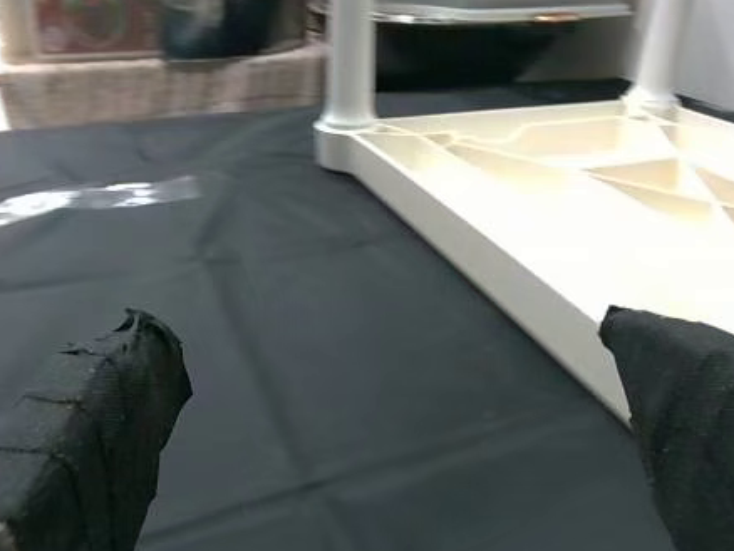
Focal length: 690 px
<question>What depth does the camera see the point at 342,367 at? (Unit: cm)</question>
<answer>31.3 cm</answer>
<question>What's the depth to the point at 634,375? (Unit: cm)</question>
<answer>9.8 cm</answer>
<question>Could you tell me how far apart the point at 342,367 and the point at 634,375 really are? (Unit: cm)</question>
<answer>22.2 cm</answer>
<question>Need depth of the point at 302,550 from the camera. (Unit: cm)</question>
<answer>22.2 cm</answer>
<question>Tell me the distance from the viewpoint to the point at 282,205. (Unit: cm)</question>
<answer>48.4 cm</answer>
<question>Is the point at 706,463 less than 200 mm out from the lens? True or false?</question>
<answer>true</answer>
